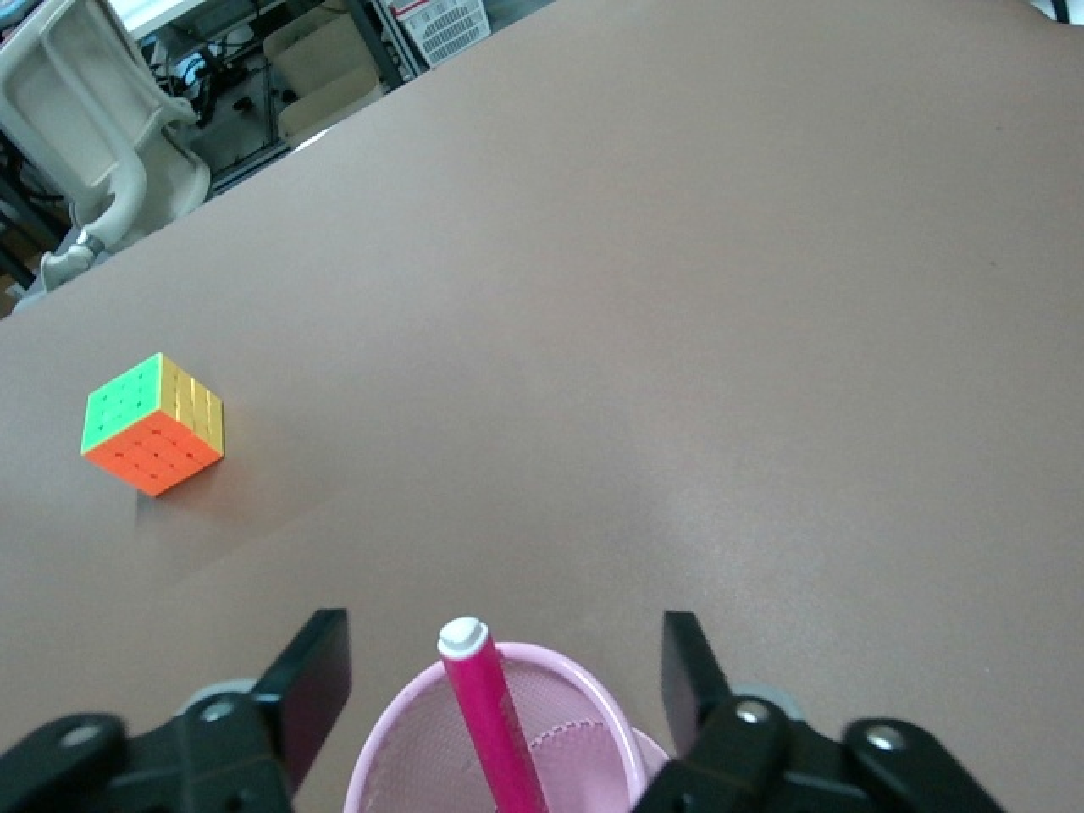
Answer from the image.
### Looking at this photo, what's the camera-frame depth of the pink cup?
21.5 centimeters.

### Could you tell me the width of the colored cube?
8.8 centimeters.

